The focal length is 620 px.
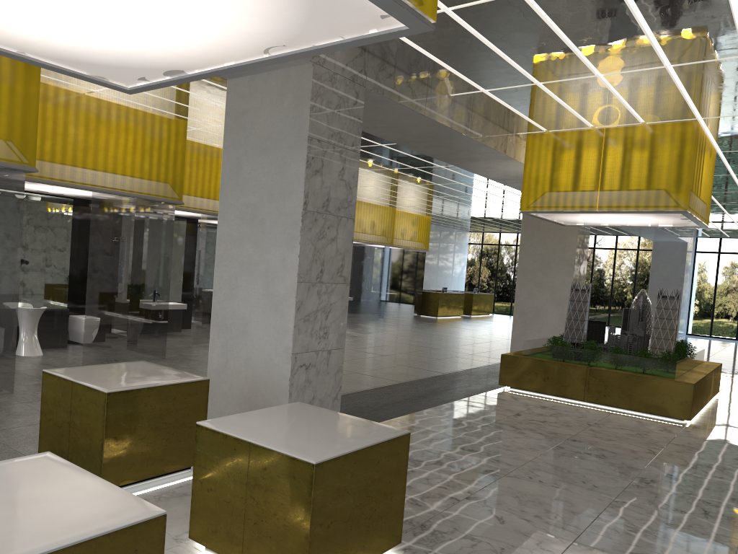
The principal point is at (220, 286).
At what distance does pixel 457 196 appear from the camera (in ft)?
84.8

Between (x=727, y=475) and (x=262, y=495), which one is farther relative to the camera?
(x=727, y=475)

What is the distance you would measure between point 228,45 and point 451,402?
10283 millimetres

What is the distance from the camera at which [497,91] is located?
10.8 meters

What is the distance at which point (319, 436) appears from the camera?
5.27 meters

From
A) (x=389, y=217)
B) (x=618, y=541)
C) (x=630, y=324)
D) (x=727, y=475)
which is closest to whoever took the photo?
(x=618, y=541)

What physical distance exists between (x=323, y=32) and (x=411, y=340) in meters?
21.0

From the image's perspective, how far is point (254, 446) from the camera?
499cm

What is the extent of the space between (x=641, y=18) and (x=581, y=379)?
827 centimetres

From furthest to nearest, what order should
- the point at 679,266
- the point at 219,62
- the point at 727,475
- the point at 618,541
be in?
1. the point at 679,266
2. the point at 727,475
3. the point at 618,541
4. the point at 219,62

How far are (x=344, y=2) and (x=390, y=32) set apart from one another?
0.50m

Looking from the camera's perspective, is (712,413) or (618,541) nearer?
(618,541)

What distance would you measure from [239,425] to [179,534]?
1.28 m

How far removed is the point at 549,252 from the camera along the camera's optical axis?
18921mm

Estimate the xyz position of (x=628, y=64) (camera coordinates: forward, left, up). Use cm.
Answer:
(909, -605, 327)

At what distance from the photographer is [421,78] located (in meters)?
10.4

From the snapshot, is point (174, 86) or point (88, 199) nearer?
point (174, 86)

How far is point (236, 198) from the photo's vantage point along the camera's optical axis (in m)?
9.33

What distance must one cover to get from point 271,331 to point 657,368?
9.23 m

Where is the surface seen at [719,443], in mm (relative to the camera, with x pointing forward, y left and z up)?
(10784, -8758, -2761)

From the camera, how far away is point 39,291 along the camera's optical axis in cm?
1510

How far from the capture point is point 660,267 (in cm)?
3539

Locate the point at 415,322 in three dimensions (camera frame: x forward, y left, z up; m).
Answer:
(32.26, -10.27, -1.87)
